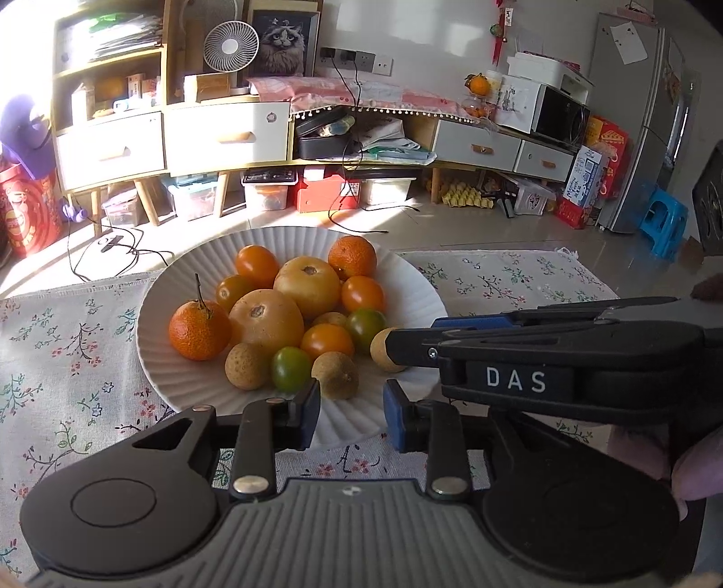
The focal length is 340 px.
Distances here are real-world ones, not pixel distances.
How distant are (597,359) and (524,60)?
1703 mm

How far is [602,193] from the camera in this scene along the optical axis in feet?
4.589

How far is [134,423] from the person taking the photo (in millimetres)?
163

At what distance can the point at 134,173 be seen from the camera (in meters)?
0.804

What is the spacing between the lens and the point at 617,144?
1.205 m

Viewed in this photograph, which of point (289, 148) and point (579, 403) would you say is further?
point (289, 148)

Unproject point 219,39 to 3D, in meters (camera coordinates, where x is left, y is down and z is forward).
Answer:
(0.403, -0.830, 0.725)

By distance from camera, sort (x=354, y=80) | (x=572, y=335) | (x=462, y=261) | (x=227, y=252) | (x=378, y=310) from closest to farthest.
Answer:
(x=572, y=335), (x=378, y=310), (x=227, y=252), (x=462, y=261), (x=354, y=80)

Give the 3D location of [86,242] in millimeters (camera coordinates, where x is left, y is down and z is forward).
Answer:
(879, -222, 848)

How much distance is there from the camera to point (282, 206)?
112.2cm

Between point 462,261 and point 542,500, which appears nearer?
point 542,500

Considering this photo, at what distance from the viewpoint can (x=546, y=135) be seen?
3.959 feet

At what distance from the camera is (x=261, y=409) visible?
9.5cm

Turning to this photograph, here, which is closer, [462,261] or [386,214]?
[462,261]

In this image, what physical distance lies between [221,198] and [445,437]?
110.2 cm

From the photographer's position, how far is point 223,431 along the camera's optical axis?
0.291 feet

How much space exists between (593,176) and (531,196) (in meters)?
0.411

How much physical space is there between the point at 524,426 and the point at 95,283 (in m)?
0.347

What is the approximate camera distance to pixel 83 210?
769 mm

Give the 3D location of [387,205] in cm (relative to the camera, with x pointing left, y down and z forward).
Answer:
(-13.9, -40.2, 125.7)

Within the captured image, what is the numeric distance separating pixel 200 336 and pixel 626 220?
239.2 centimetres

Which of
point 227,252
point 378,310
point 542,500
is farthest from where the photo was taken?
point 227,252

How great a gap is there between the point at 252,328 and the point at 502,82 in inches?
65.45
